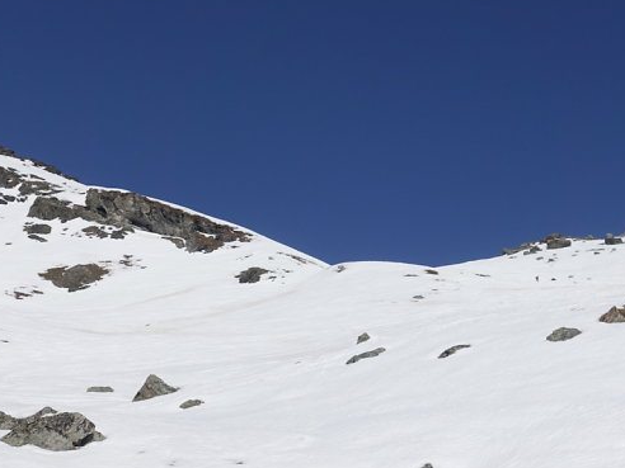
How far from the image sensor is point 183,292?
238 feet

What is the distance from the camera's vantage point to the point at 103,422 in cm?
2834

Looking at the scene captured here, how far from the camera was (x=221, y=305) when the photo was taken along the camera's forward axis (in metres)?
65.9

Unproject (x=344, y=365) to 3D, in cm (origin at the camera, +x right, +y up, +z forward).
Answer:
(143, -558, 3357)

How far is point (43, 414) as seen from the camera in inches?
1057

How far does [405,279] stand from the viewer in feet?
200

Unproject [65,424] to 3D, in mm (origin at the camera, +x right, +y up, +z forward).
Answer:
(-7863, -6059, 26118)

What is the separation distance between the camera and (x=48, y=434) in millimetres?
25869

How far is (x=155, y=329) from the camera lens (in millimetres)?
57319

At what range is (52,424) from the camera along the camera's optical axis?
26.2 meters

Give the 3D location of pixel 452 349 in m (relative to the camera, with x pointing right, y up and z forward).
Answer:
(5.47, -4.45, 30.19)

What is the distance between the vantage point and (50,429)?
85.4ft
